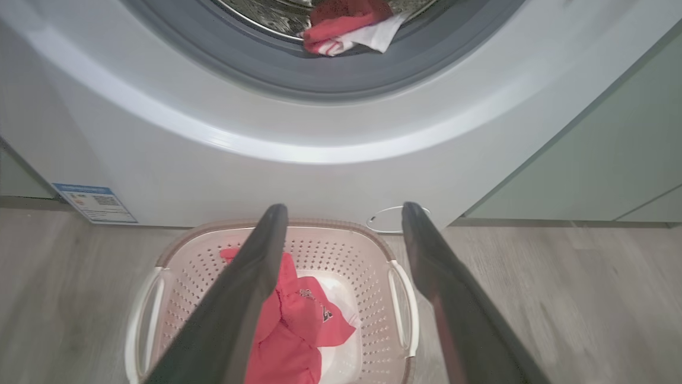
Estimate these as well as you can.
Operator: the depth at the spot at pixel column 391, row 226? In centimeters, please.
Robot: Its depth is about 55.8 cm.
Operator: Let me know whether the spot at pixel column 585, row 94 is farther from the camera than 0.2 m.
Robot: Yes
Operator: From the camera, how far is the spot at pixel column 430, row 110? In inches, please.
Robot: 12.9 in or so.
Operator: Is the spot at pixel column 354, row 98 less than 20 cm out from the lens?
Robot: No
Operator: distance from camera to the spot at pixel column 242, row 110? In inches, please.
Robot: It's 12.5 in away.
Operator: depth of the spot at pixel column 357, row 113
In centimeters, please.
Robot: Close to 33.0 cm.
